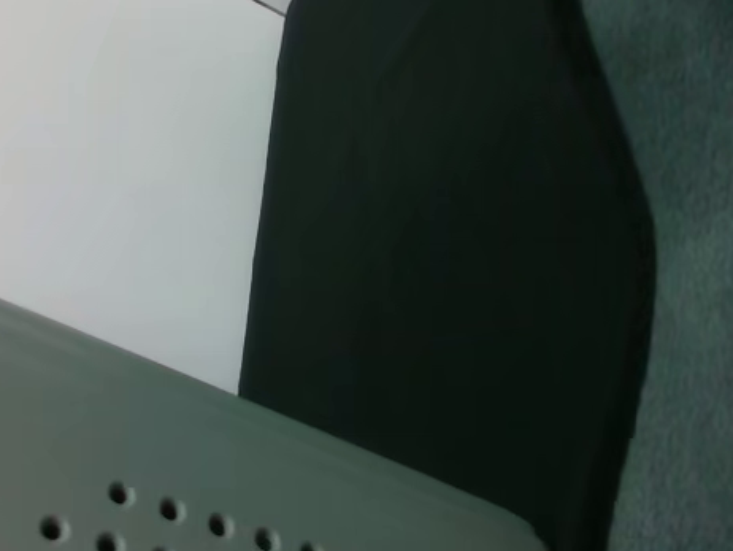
What's the camera's distance to the spot at pixel (246, 432)? (Unit: m) Digits only.
0.201
Compared with the spot at pixel (316, 223), is the spot at pixel (249, 226) closer to the camera?
No
Can you measure the spot at pixel (316, 223) to the spot at pixel (284, 99)? (Unit: m) Digits only.
0.179
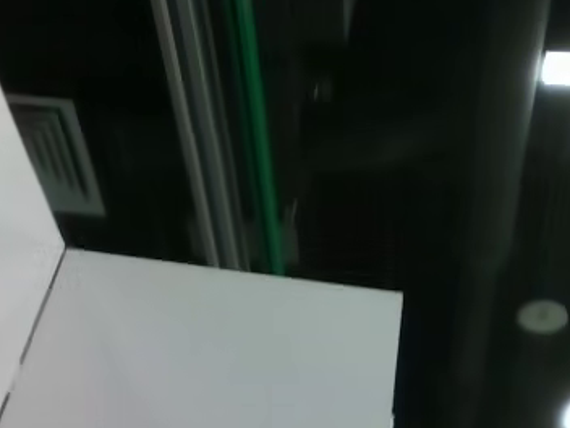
What's the camera's distance to the spot at pixel (164, 49)? (Unit: m) Digits only.
2.606
Compared with the spot at pixel (33, 250), is the spot at pixel (374, 122) closer to the camera?
No
Can you measure the spot at pixel (164, 49) to the spot at pixel (125, 149)? (Unit: m) Digits only.
0.548
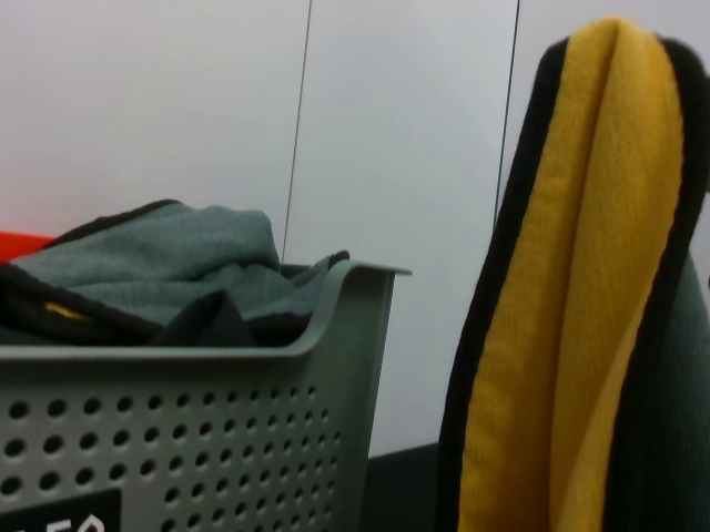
What's the camera's distance to the spot at pixel (362, 59)? (Unit: m) Digits only.
0.670
Compared with the spot at pixel (95, 150), is the spot at pixel (418, 443) closer to the camera?
No
Can you measure the spot at pixel (386, 243) to the spot at pixel (95, 150)? (Unit: m) Digits only.
0.333
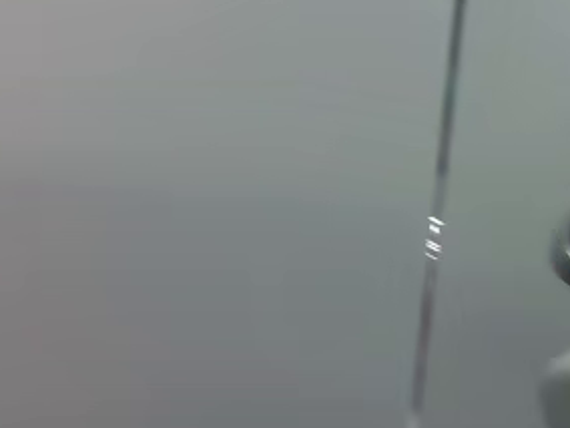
What's the camera's distance to the spot at pixel (123, 5)? (Unit: m) Digits only.
0.868
Compared with the spot at pixel (434, 368), is the spot at pixel (344, 209) closer to the camera?
Yes
Can you measure the spot at pixel (123, 5) to the spot at pixel (434, 368)? (Unit: m) Digits only.
0.585
